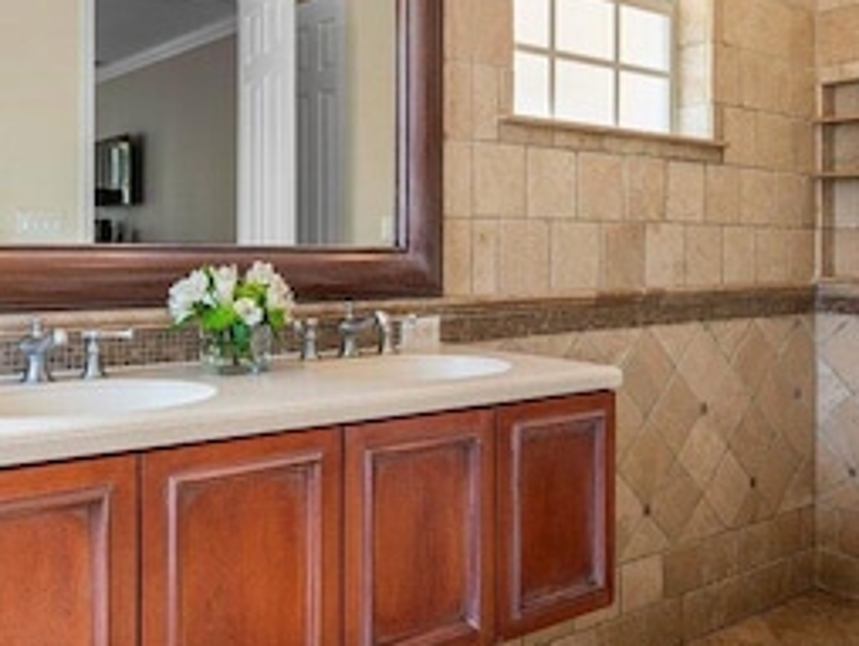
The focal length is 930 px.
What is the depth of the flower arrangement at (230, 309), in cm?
179.4
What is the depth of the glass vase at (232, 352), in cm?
181.6
